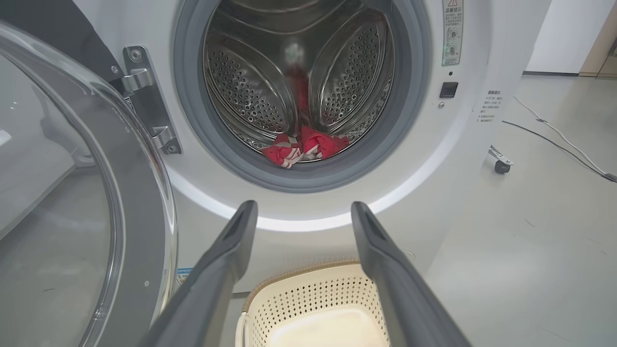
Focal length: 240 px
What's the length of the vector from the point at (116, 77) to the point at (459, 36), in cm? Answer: 36.4 centimetres.
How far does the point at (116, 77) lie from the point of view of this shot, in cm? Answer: 21.6 centimetres.
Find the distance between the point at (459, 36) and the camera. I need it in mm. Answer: 264 millimetres.
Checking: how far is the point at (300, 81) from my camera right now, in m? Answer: 0.611 metres.
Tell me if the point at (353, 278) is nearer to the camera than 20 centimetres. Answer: No.
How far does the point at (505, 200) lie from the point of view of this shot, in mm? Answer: 775 millimetres.
